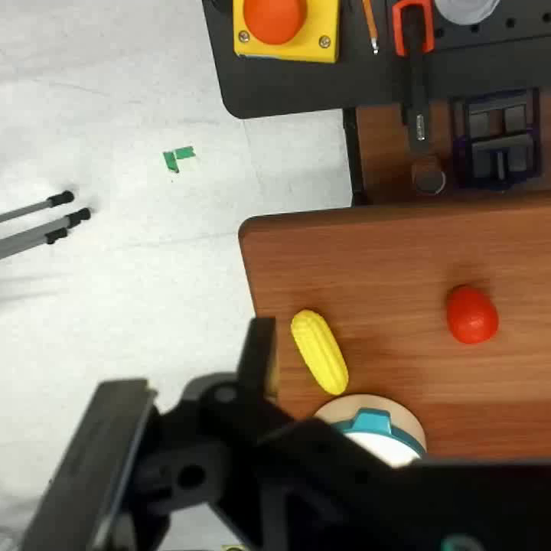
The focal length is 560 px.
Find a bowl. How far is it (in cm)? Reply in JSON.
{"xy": [403, 422], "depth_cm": 52.3}
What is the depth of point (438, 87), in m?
0.440
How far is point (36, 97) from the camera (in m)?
1.176
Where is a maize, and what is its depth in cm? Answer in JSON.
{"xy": [321, 353], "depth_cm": 48.8}
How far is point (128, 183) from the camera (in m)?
1.261
